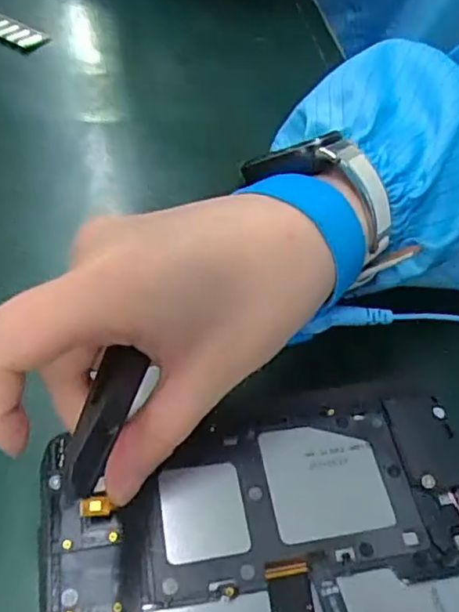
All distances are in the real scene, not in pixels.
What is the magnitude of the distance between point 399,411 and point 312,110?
5.00 inches

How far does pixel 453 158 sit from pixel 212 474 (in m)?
0.15

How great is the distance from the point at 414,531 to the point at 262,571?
0.06 metres

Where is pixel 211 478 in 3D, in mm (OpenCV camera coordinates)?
(-6, 61, 216)

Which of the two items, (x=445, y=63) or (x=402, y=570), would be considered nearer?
(x=402, y=570)

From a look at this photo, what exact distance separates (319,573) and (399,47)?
0.690 feet

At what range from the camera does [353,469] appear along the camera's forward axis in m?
0.22

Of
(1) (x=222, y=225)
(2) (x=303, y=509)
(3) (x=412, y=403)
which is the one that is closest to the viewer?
(1) (x=222, y=225)

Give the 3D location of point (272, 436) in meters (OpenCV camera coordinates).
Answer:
(0.016, 0.049, 0.227)

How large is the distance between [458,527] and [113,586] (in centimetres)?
11.7

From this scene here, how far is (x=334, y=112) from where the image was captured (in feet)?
0.81

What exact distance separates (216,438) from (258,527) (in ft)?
0.11

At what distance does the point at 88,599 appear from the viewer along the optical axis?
188 millimetres

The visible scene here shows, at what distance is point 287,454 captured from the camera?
0.22 meters

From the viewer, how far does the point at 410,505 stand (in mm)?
214

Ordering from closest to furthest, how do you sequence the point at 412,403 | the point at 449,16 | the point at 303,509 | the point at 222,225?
the point at 222,225 → the point at 303,509 → the point at 412,403 → the point at 449,16

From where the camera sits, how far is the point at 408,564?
0.662 feet

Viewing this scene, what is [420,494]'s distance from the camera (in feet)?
0.71

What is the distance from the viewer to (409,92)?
246mm

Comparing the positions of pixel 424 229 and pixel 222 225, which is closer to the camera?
pixel 222 225

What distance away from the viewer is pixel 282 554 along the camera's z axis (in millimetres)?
202

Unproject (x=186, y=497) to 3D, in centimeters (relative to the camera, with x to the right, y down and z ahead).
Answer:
(-1.5, 6.6, 21.1)
